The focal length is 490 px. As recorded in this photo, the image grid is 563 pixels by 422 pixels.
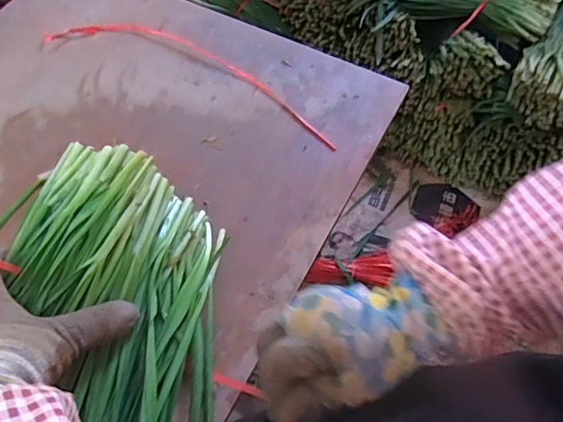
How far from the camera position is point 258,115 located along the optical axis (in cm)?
50.5

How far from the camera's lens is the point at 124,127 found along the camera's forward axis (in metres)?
0.483

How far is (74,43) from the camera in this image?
1.769 ft

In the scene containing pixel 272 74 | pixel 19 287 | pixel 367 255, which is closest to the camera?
pixel 19 287

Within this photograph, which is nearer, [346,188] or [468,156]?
[346,188]

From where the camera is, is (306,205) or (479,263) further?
(306,205)

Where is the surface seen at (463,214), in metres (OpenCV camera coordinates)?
(0.326, 0.006, 0.901)

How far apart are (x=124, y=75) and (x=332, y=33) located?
1.568 ft

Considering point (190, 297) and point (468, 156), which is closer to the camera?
point (190, 297)

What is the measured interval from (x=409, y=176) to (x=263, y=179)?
559 millimetres

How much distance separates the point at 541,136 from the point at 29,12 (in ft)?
2.558

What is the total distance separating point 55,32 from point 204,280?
363mm

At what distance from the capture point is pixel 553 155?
83.1 cm

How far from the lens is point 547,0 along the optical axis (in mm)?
808

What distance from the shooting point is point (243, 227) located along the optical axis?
0.438m

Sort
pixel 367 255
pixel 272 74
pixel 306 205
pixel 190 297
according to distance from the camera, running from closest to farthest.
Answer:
pixel 190 297 < pixel 306 205 < pixel 272 74 < pixel 367 255

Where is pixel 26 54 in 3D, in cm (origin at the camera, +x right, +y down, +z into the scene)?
(-28.1, -17.3, 52.1)

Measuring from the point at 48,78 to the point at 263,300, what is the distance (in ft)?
1.099

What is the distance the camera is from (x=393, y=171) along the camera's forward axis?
0.962m

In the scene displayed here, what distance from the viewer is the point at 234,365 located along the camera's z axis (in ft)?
1.220

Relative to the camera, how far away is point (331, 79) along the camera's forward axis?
0.538 meters

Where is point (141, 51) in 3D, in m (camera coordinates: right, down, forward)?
(-0.157, -0.179, 0.540)

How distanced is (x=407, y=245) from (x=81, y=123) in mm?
344
